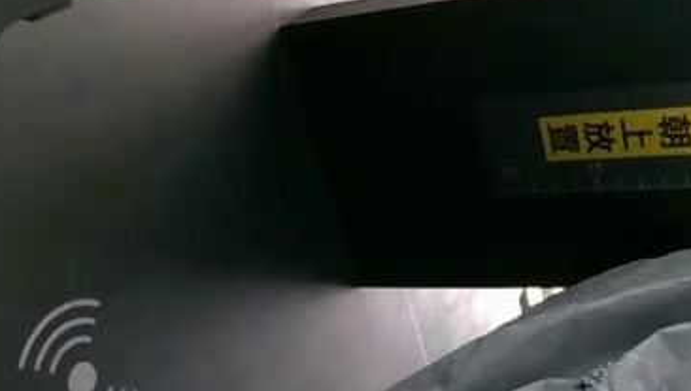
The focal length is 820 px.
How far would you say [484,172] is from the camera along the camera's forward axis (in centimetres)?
36.8

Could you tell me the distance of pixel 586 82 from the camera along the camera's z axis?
1.069 feet

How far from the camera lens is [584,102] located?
1.083ft

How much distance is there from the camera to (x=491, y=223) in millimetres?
377

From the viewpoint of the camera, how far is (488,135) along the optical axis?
35.8cm

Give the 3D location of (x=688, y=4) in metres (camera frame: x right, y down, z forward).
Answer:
(0.132, -0.073, 0.293)

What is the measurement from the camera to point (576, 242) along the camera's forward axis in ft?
1.181

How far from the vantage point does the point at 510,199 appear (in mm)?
367

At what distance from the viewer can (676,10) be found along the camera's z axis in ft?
0.972

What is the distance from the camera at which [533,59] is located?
333 millimetres
